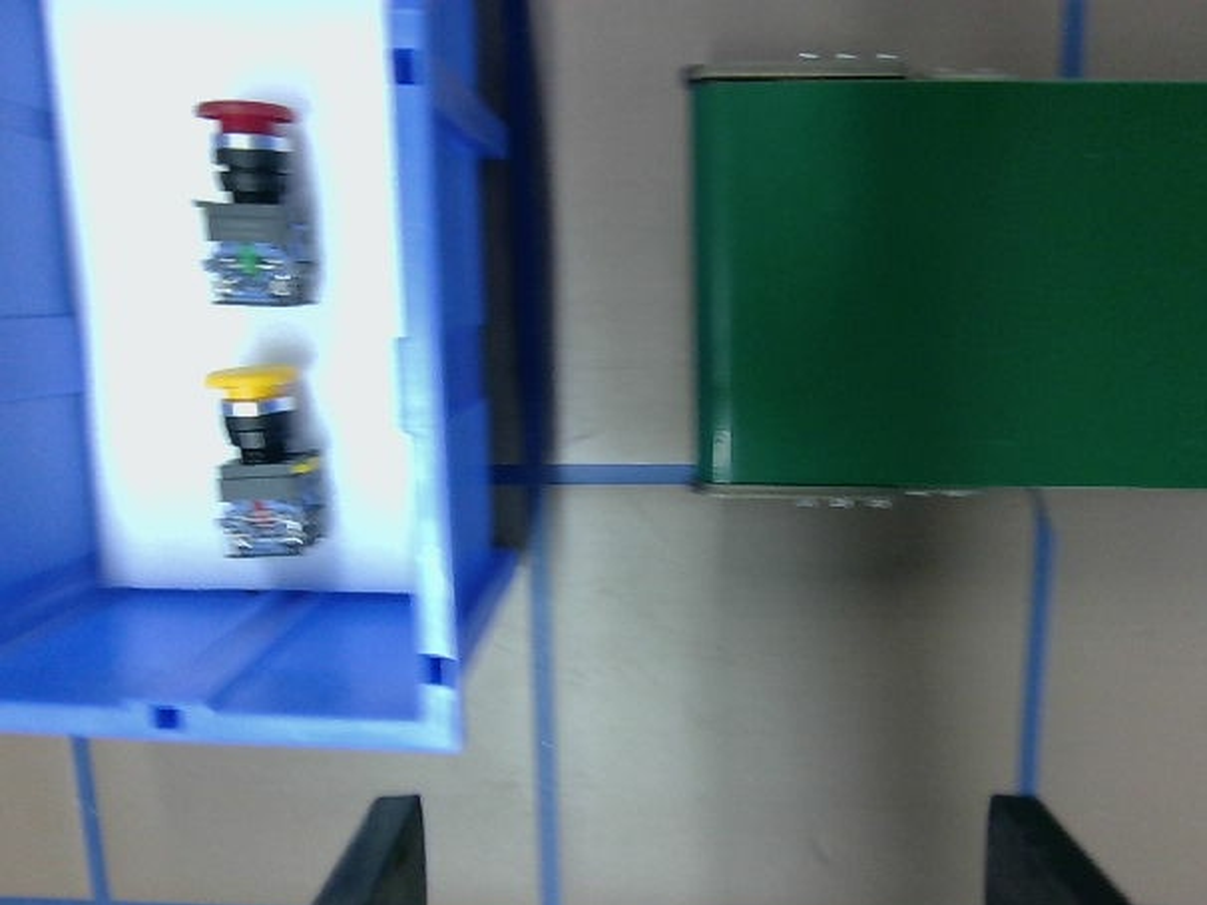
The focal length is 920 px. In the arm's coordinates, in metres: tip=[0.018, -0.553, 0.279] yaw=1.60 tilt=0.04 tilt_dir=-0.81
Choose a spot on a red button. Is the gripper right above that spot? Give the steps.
Red button: pixel (249, 200)
Spot straight below the gripper: (691, 518)
Offset right in the picture ≈ -0.173 m
Offset up in the picture ≈ 0.142 m
Picture right, in the arm's axes = (cos(yaw), sin(yaw)) = (cos(1.60), sin(1.60)) = (-0.029, 1.000)
Picture up, in the arm's axes = (-sin(yaw), cos(yaw)) = (-1.000, -0.029)
Move = offset right × picture right + offset up × picture up = -0.173 × (-0.029, 1.000) + 0.142 × (-1.000, -0.029) = (-0.137, -0.177) m
New position = tip + move = (0.018, -0.553) + (-0.137, -0.177) = (-0.119, -0.730) m
Distance to move = √((-0.137)² + (-0.177)²) = 0.224 m
Lined up (within 0.02 m)? 0.224 ≥ 0.02, so no
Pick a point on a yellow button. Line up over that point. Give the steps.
Yellow button: pixel (261, 449)
Spot straight below the gripper: (691, 518)
Offset right in the picture ≈ -0.179 m
Offset up in the picture ≈ 0.042 m
Picture right, in the arm's axes = (cos(yaw), sin(yaw)) = (cos(1.60), sin(1.60)) = (-0.029, 1.000)
Picture up, in the arm's axes = (-sin(yaw), cos(yaw)) = (-1.000, -0.029)
Move = offset right × picture right + offset up × picture up = -0.179 × (-0.029, 1.000) + 0.042 × (-1.000, -0.029) = (-0.037, -0.180) m
New position = tip + move = (0.018, -0.553) + (-0.037, -0.180) = (-0.019, -0.733) m
Distance to move = √((-0.037)² + (-0.180)²) = 0.184 m
Lined up before the move (within 0.02 m)? 0.184 ≥ 0.02, so no
